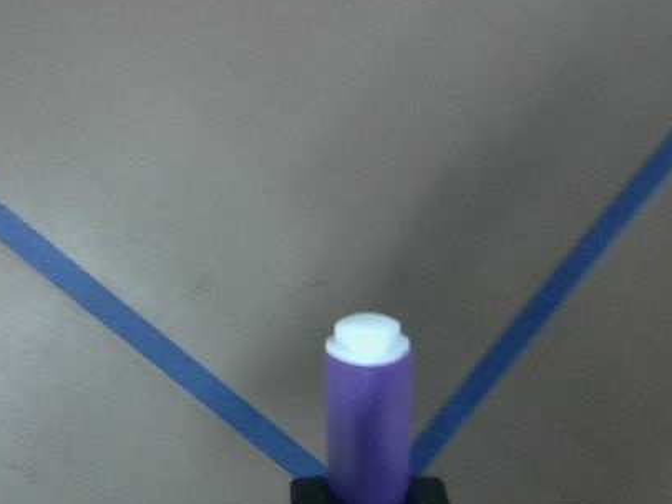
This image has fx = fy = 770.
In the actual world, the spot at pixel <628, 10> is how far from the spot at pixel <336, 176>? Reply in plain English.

Around 12.2 centimetres.

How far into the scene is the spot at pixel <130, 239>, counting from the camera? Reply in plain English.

Roughly 26.2 centimetres.

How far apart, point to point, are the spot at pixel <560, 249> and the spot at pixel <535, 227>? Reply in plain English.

Estimated: 1.2 centimetres.

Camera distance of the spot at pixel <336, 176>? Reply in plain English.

27.1 centimetres, roughly.

